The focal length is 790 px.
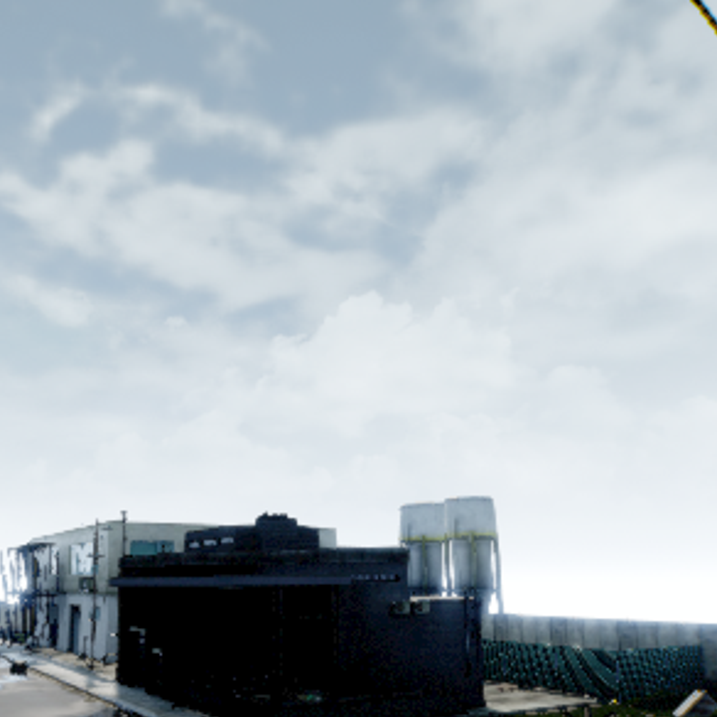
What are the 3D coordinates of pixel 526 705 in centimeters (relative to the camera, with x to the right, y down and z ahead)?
(754, 1634, 3549)

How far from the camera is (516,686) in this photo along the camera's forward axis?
40896 millimetres

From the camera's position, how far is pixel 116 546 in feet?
176

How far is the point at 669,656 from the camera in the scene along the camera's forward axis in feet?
130

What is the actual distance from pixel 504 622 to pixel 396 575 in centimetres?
2110

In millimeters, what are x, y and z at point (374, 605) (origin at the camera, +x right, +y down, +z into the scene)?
(523, 10963, 33026)

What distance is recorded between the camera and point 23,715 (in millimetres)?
32236

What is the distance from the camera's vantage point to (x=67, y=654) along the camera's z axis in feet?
192

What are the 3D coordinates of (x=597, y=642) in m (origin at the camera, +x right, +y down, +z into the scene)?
(13.69, 17.10, 46.03)

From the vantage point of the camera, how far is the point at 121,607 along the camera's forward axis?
141ft

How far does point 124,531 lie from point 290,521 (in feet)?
63.3

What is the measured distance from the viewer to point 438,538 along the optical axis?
70.1m

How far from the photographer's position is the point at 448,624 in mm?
35008
